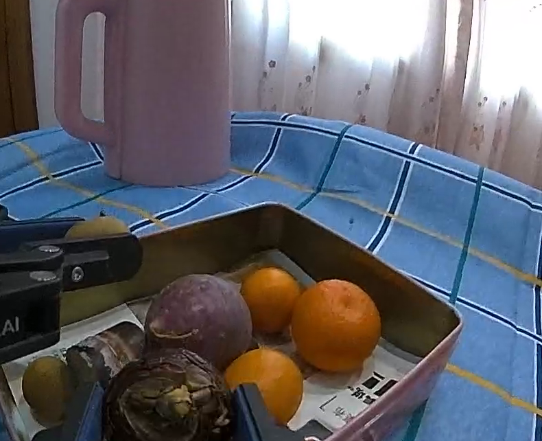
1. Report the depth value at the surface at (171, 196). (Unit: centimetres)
The depth is 38 centimetres.
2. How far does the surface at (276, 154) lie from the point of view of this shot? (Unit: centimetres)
Its depth is about 47 centimetres.
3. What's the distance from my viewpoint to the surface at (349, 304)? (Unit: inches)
It's roughly 8 inches from the lens.
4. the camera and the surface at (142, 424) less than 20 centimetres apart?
Yep.
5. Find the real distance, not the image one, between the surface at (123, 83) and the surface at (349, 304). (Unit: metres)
Looks like 0.30 metres.
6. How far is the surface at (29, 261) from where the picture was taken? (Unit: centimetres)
The depth is 10 centimetres.
